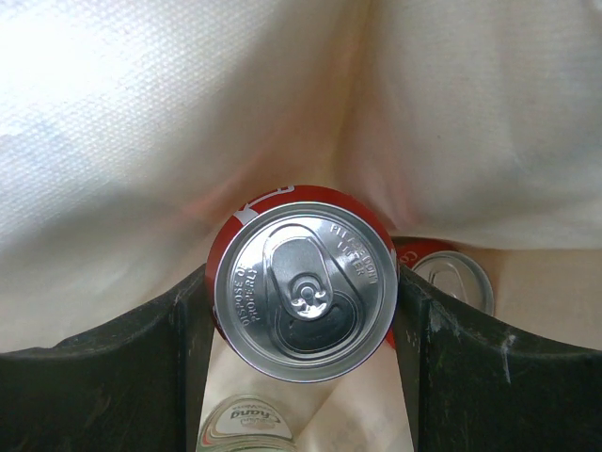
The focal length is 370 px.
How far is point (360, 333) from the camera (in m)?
0.113
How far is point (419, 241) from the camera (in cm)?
19.3
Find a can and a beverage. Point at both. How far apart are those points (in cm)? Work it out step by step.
Can: at (302, 267), depth ≈ 10.8 cm
Beverage: at (245, 423), depth ≈ 21.3 cm
Difference across the image ≈ 10.7 cm
Depth difference = 21.3 - 10.8 = 10.5 cm
Straight-line distance = √(difference across the image² + depth difference²) = √(10.7² + 10.5²) = 15.0 cm
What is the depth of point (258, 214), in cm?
10.7
